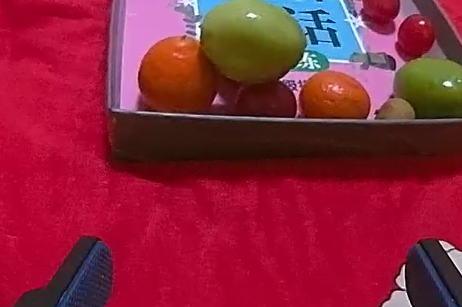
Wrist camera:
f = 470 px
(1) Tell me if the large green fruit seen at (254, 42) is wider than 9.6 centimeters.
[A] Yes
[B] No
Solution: [B]
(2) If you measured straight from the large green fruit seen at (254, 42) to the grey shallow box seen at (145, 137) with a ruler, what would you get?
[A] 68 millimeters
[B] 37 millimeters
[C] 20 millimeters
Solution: [A]
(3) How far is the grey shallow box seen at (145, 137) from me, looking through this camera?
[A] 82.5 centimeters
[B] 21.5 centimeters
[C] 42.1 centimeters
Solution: [B]
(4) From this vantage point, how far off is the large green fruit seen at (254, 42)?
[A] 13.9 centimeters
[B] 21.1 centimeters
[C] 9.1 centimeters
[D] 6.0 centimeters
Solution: [B]
